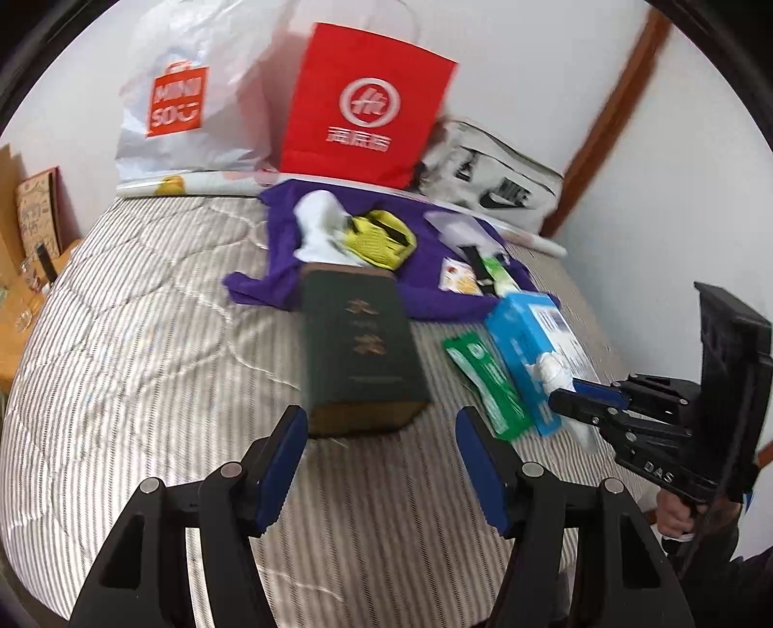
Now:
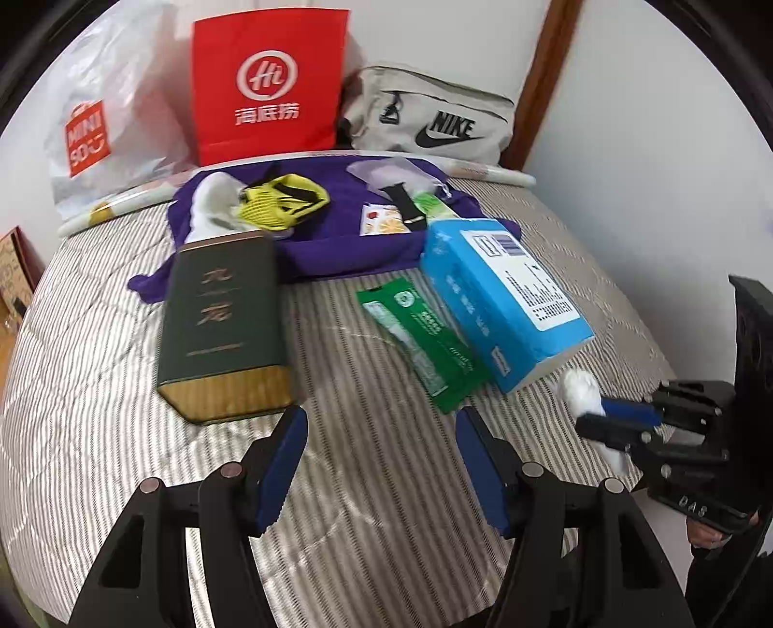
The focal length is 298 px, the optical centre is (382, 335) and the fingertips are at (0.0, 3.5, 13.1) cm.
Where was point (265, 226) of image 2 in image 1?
[372, 261]
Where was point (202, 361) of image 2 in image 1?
[361, 386]
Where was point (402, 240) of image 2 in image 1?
[480, 301]
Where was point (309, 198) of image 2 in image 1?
[401, 240]
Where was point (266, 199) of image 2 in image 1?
[377, 235]
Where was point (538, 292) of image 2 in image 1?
[578, 365]
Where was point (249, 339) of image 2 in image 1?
[402, 375]
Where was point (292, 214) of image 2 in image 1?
[395, 255]
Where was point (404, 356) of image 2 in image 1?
[477, 399]
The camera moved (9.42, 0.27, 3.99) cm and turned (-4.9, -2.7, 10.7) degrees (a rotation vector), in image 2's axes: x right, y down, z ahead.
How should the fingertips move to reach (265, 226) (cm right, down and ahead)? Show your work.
Same point in image 1: (372, 261)
Lens distortion: too large to triangulate
Depth ≈ 24.8 cm
Right of the camera ≈ -10.8 cm
Down from the camera ≈ -10.1 cm
From the fingertips = (right, down, depth) − fingertips = (-10.8, -10.1, 24.8) − (0.0, 3.5, 13.1) = (-10.8, -13.6, 11.7) cm
If I closed now, would that point be between the fingertips? no
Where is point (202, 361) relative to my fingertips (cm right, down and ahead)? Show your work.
Same point in image 1: (361, 386)
Lens distortion: too large to triangulate
Depth ≈ 13.1 cm
Right of the camera ≈ -9.2 cm
Down from the camera ≈ 1.3 cm
From the fingertips = (right, down, depth) − fingertips = (-9.2, 1.3, 13.1) − (0.0, 3.5, 13.1) = (-9.2, -2.2, 0.0) cm
If I closed now, would that point be between the fingertips? no
